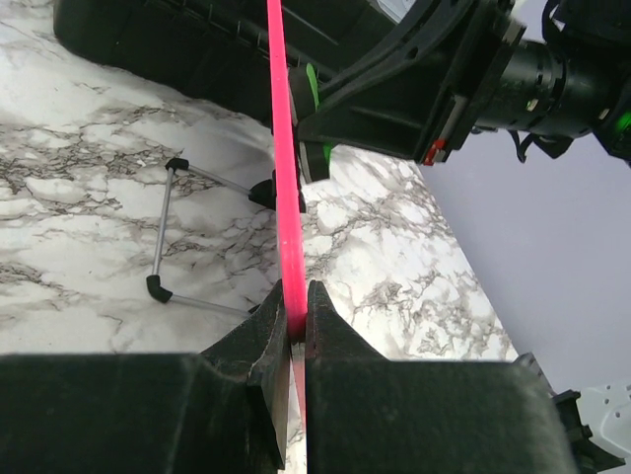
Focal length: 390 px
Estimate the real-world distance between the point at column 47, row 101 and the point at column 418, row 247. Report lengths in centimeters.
Roughly 55.9 cm.

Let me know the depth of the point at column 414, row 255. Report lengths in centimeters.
Roughly 66.1 cm from the viewpoint.

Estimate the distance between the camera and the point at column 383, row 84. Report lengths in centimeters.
The point at column 383, row 84 sits about 22.8 cm away.

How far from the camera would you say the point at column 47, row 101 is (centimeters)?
It's about 33.3 cm away.

